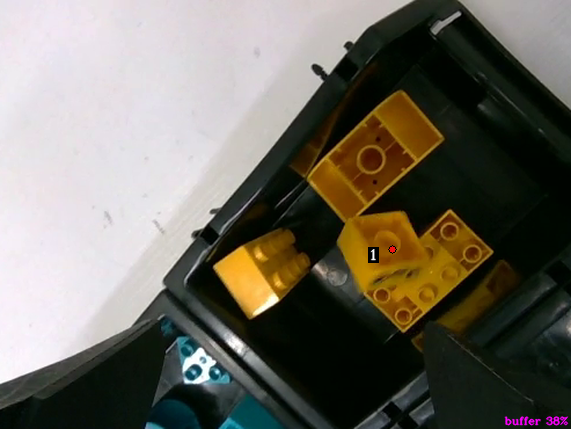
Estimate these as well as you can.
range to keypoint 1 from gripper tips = 0.088m
